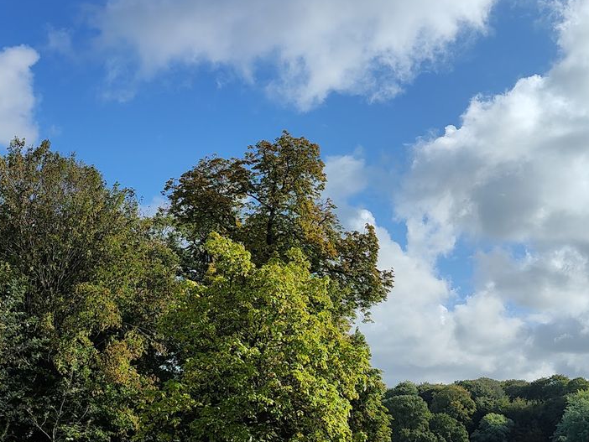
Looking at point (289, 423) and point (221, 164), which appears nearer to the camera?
point (289, 423)

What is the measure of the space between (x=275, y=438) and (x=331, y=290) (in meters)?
9.18

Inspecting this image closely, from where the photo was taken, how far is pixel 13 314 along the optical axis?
22.4 metres

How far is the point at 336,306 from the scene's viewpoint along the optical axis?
22099mm

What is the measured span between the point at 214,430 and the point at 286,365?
305cm

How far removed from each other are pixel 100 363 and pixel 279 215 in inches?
414

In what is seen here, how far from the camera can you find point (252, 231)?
28.4 metres

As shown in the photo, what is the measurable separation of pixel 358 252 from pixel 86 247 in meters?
13.5

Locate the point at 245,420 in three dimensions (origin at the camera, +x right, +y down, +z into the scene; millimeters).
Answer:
(-1585, 6542, 18608)

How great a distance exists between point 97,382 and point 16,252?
7.67 meters

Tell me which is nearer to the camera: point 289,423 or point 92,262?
point 289,423

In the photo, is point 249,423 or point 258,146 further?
point 258,146

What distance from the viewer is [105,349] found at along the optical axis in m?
27.3

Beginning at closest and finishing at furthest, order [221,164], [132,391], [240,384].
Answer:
[240,384] → [132,391] → [221,164]

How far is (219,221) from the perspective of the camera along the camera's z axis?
29.4 m

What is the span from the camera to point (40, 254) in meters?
28.4

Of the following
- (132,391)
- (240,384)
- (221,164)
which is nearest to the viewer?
(240,384)

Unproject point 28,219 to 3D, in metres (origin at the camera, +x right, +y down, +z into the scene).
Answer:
(-12.41, 0.07, 28.58)

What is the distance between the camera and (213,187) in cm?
2974

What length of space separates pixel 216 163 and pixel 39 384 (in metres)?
13.2

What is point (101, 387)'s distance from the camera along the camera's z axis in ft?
81.3

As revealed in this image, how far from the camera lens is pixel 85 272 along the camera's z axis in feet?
94.1

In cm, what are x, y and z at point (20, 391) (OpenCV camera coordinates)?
(-1056, 668, 2289)
